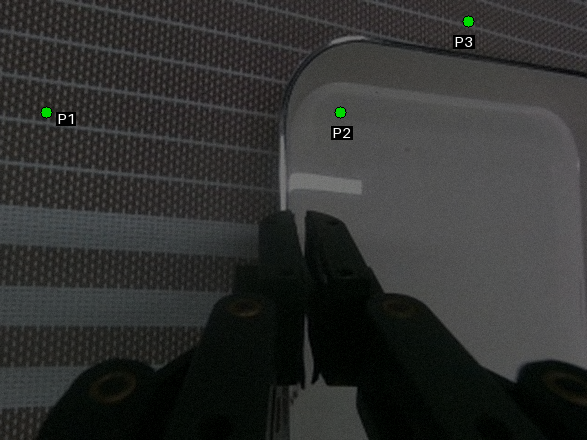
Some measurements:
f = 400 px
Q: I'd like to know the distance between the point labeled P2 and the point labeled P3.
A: 7.6 cm
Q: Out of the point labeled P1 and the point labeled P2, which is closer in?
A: the point labeled P1
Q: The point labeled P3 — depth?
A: 17.1 cm
